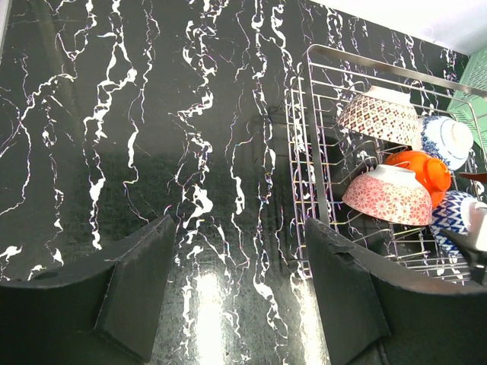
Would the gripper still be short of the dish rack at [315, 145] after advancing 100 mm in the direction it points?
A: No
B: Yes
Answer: B
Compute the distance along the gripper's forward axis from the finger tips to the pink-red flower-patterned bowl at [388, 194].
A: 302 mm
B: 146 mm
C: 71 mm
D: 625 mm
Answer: B
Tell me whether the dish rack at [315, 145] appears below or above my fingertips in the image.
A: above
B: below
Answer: A
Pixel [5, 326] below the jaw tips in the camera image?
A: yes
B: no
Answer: A
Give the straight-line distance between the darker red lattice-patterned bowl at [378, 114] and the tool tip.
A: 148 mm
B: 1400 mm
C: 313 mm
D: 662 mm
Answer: C
